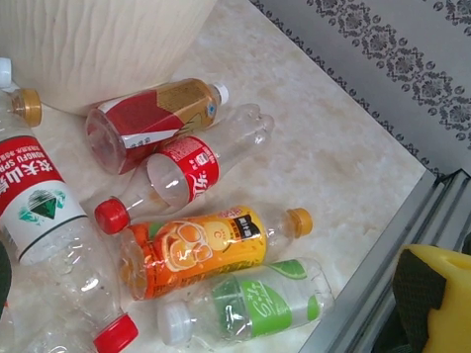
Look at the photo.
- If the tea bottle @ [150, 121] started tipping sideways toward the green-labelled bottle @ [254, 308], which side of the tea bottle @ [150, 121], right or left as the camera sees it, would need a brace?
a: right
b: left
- a: right
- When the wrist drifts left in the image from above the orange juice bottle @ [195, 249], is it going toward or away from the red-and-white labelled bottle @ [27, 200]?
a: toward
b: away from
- a: toward
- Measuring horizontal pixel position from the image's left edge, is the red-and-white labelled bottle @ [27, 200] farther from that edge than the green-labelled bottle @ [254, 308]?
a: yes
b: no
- b: no
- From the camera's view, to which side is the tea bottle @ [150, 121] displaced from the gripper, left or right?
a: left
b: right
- a: left
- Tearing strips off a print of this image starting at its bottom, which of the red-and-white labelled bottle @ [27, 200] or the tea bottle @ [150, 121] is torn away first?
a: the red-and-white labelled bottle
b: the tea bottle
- a: the red-and-white labelled bottle
